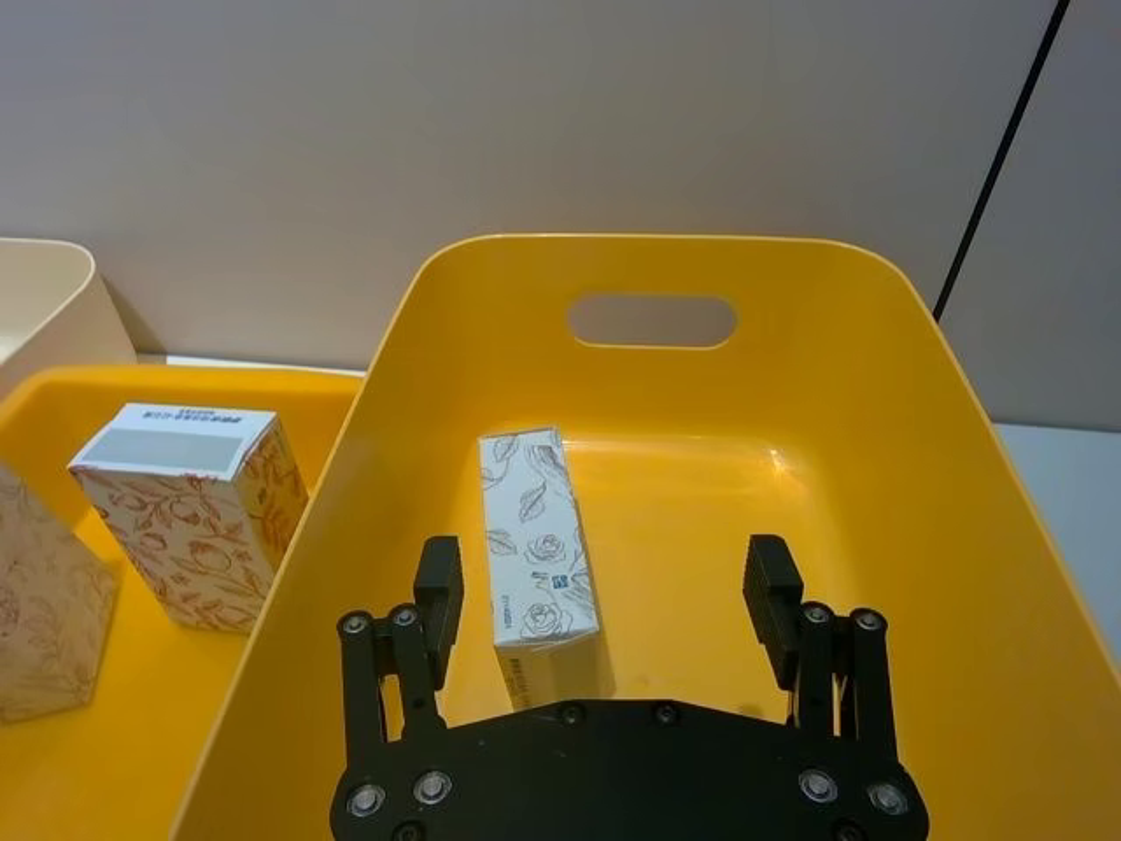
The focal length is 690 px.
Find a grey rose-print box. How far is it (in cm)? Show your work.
Pixel: (543, 600)
Edge pixels: (492, 573), (585, 560)
Size in the image = √((585 - 492)² + (573 - 560)²) = 94 px
Actual size ≈ 3.3 cm
Distance = focal length × actual size / size in the image = 690 × 3.3 / 94 = 24.2 cm
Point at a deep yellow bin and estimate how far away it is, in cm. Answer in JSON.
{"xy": [831, 428], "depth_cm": 33.6}
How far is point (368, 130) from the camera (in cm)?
32.5
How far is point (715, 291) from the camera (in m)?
0.318
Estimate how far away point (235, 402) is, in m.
0.317
